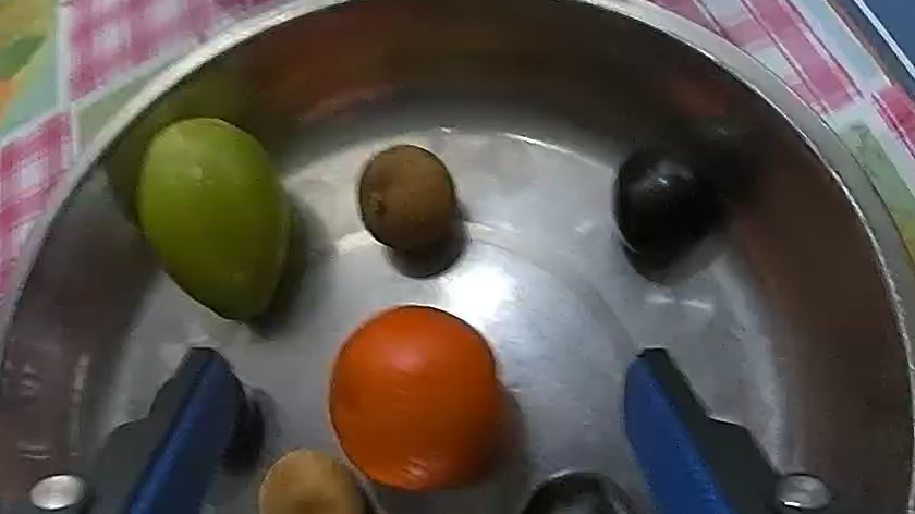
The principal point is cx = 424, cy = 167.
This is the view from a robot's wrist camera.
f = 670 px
[request] Report x, y, z in centimeters for the green mango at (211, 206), relative to the camera, with axes x right, y up, z backward.
[reply] (-5.2, -0.5, -15.8)
